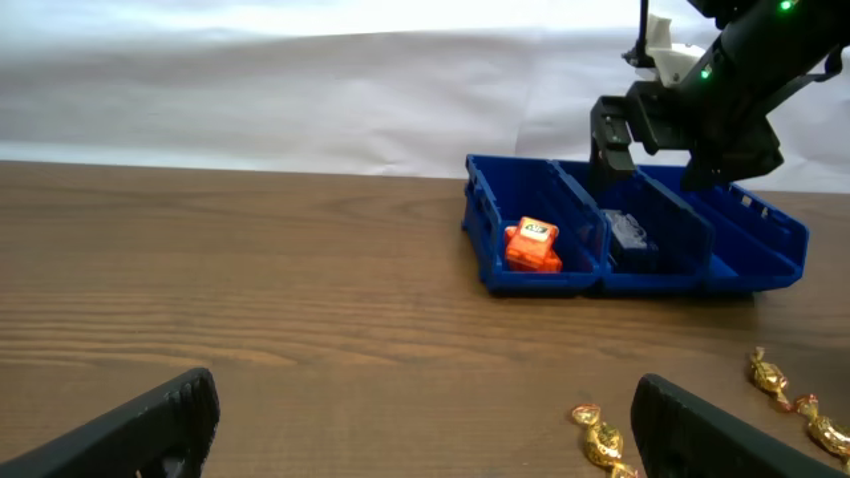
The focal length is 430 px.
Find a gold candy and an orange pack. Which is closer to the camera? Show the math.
Gold candy: at (603, 437), depth ≈ 27.3 cm
Orange pack: at (529, 238), depth ≈ 40.7 cm
Comparison: 27.3 < 40.7
Closer: gold candy
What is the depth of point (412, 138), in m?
0.599
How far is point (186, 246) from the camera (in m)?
0.436
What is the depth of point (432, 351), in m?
0.337
